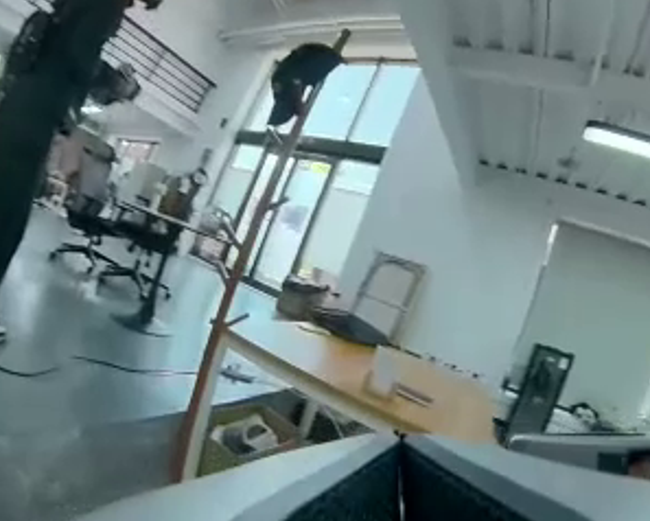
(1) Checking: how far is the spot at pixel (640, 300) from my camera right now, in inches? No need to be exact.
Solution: ~103 inches
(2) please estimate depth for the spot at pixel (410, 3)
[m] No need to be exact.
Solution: ~1.64 meters
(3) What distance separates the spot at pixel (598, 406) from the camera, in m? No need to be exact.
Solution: ~2.67 meters
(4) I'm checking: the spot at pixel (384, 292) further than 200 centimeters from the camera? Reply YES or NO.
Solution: YES
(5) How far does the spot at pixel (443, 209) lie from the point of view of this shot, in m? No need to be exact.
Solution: ~3.97 meters
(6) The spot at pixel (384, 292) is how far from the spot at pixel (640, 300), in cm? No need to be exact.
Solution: ~309 centimeters
